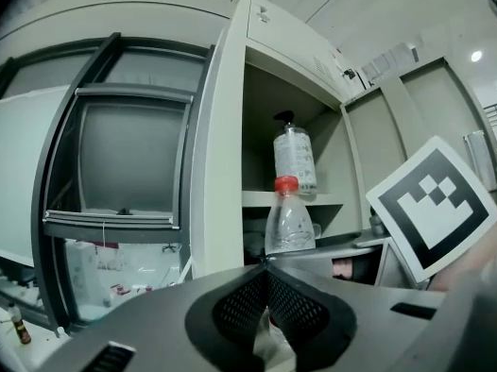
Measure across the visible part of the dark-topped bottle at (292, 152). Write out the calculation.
Physical size ≈ 6.5 cm
Edges: (274, 155), (311, 150)
Size in the image = √((311 - 274)² + (155 - 150)²) = 37 px
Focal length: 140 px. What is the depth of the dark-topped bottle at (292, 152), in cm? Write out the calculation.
Distance = focal length × physical size / size in the image = 140 × 6.5 / 37 = 24.6 cm
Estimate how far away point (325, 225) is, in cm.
33.5
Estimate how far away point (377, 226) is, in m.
0.084
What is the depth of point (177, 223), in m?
0.637
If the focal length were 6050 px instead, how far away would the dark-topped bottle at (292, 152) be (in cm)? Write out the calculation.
Distance = focal length × physical size / size in the image = 6050 × 6.5 / 37 = 1062.8 cm
